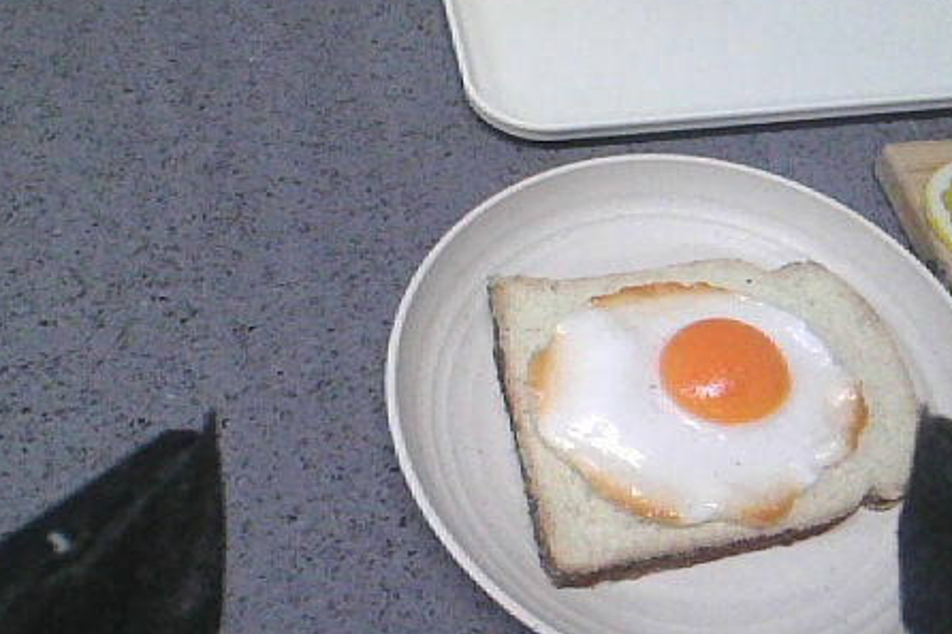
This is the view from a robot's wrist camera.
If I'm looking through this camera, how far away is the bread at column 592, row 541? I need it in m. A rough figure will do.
0.30 meters
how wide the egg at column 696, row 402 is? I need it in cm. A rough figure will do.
9 centimeters
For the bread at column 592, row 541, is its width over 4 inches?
Yes
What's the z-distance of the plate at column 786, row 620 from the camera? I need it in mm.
306 millimeters
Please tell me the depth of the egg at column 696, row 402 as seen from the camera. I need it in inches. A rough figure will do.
13 inches
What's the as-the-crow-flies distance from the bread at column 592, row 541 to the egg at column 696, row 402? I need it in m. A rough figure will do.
0.05 meters
